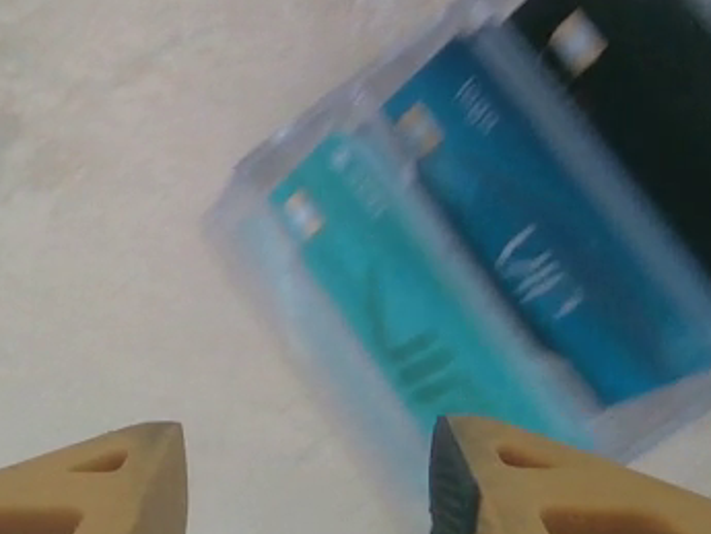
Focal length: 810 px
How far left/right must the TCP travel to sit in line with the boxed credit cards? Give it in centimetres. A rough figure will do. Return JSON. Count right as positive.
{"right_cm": 5}

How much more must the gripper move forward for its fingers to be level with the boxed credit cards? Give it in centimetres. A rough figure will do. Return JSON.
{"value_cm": 8}

